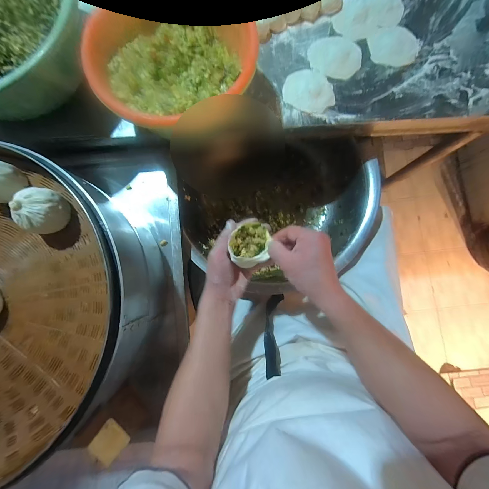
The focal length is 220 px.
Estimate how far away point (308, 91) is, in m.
0.443
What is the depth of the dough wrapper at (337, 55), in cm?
45.5
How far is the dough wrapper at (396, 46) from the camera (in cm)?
45.7
